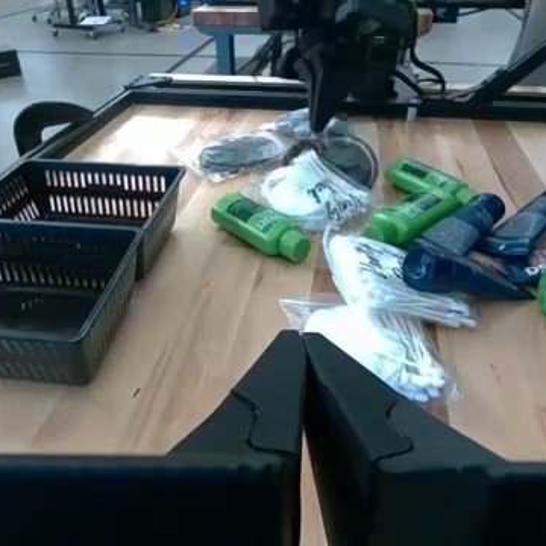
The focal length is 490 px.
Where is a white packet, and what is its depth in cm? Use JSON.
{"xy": [376, 334], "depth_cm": 30.4}
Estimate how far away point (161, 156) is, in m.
0.604
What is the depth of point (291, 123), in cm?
66.8
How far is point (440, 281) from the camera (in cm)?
33.5
